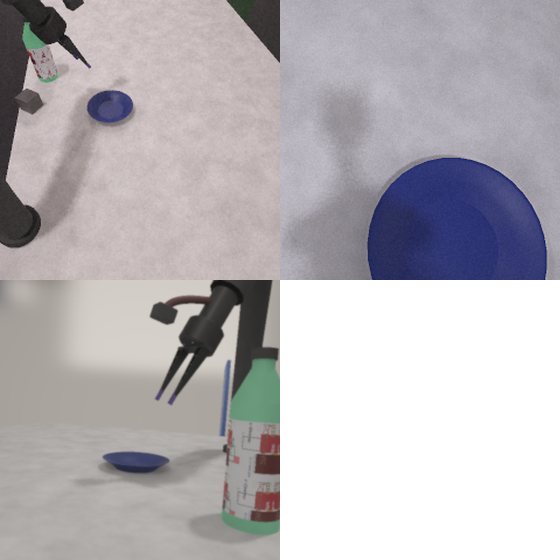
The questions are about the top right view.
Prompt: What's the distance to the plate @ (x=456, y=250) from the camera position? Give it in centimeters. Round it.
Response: 28 cm.

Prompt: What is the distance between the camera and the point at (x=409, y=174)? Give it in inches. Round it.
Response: 11 in.

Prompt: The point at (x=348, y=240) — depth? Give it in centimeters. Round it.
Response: 26 cm.

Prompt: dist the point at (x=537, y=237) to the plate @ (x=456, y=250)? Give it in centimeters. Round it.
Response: 6 cm.

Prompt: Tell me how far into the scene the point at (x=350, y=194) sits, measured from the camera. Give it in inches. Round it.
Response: 11 in.

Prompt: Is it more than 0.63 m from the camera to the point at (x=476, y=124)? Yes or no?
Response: No.

